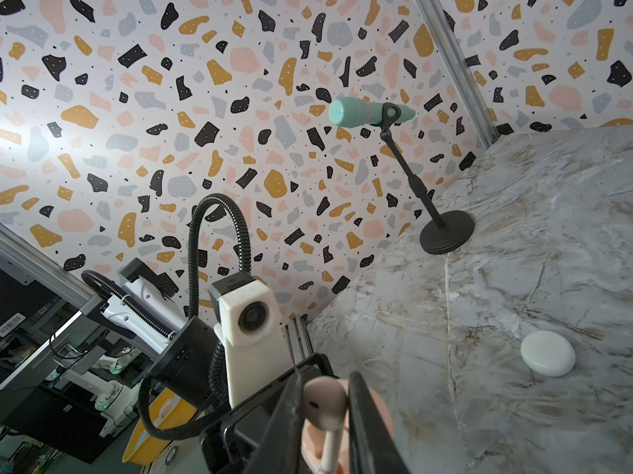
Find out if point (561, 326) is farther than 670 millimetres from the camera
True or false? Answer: False
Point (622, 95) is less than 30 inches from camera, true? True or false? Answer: True
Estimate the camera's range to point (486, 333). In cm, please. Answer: ~37.5 centimetres
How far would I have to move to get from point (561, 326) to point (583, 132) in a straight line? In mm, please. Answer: ~422 millimetres
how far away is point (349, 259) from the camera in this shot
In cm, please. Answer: ~76.2 centimetres
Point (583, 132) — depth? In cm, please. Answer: ~50.9 centimetres
